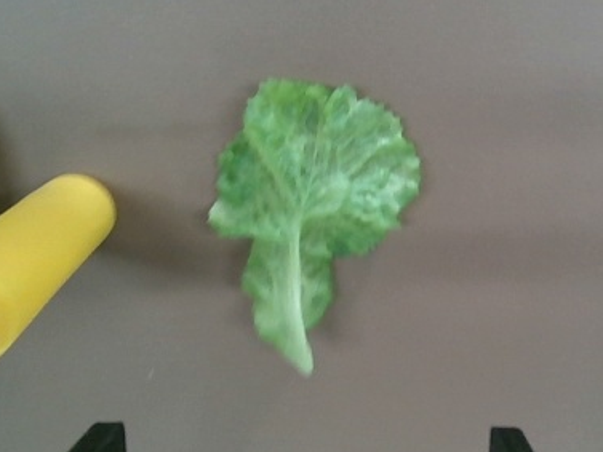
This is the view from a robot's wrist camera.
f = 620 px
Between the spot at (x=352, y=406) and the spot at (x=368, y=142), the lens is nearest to the spot at (x=368, y=142).
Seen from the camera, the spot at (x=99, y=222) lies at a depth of 37.2 centimeters.
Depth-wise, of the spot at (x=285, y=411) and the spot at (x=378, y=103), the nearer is the spot at (x=378, y=103).
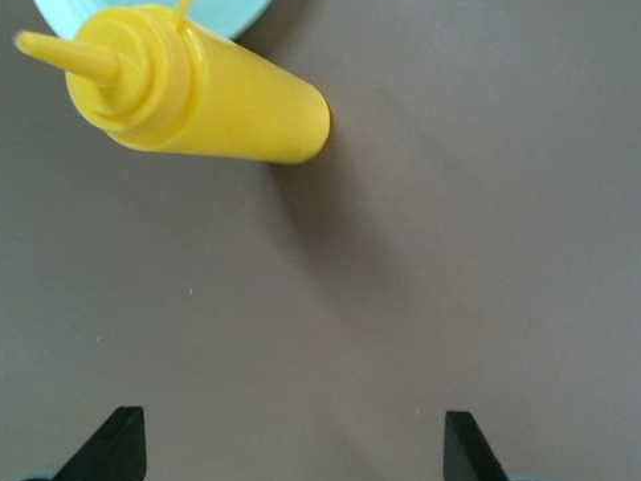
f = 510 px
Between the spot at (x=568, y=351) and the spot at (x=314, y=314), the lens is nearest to the spot at (x=568, y=351).
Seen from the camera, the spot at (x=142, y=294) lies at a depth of 34.0 centimeters.
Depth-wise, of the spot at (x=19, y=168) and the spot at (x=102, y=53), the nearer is the spot at (x=102, y=53).
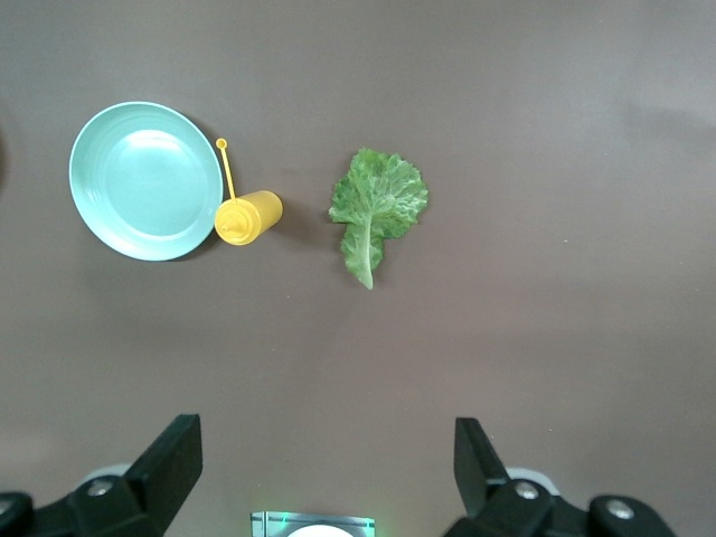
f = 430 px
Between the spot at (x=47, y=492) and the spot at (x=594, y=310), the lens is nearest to the spot at (x=594, y=310).
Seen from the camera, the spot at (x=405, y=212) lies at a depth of 55.4 centimeters.
